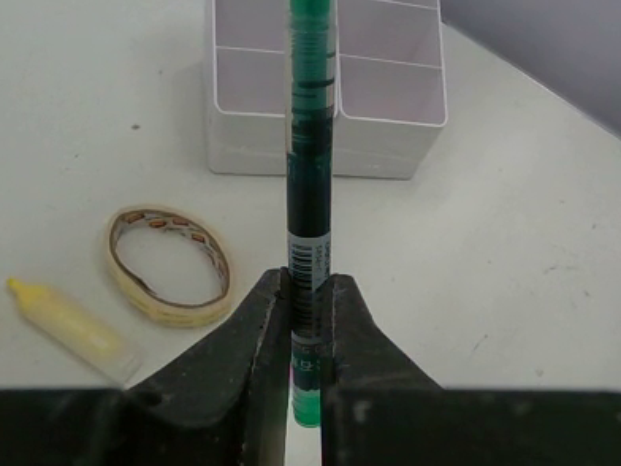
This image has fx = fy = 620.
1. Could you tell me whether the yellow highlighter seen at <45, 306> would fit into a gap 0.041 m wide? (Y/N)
Y
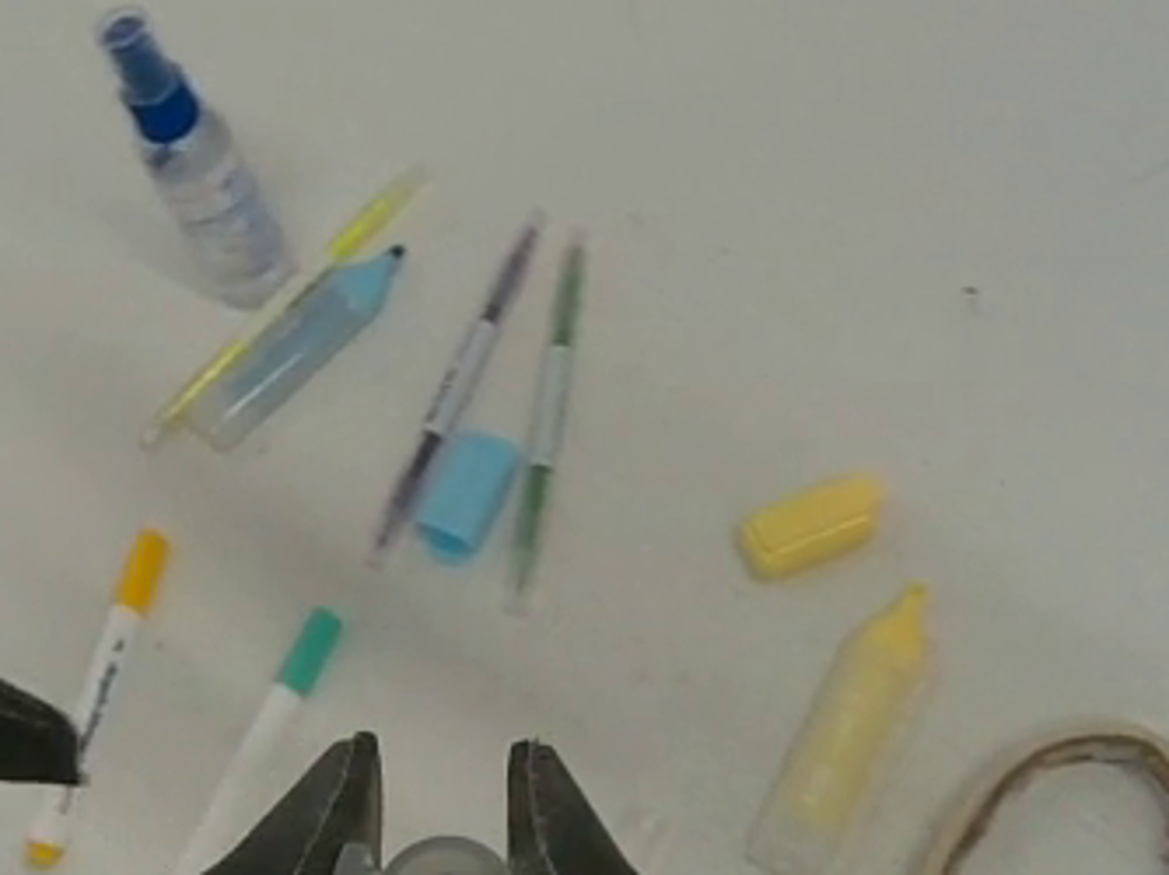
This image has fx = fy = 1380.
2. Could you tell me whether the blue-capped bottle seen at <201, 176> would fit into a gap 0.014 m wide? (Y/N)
N
